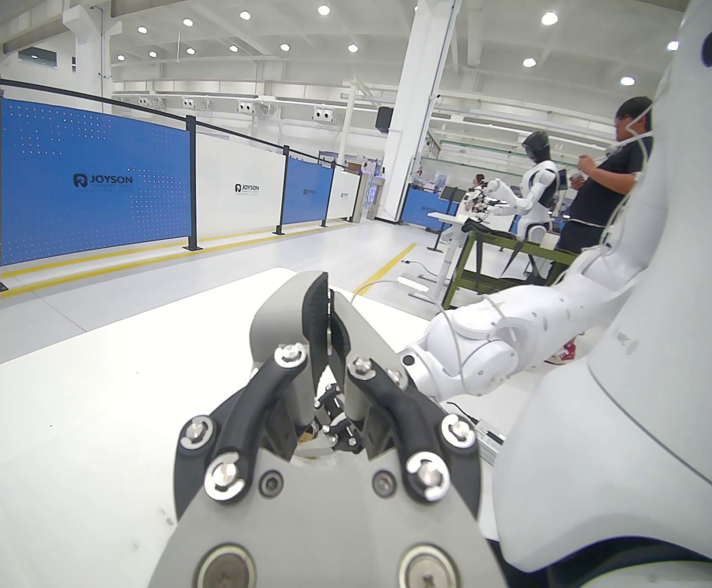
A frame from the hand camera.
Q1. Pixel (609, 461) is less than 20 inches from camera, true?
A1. Yep

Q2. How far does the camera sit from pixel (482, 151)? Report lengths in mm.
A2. About 5334 millimetres

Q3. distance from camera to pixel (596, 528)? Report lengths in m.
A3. About 0.169 metres

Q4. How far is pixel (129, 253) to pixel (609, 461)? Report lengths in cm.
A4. About 269.5 centimetres

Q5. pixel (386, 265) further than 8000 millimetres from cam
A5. Nope

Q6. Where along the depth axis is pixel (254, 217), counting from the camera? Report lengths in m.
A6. About 3.266 metres

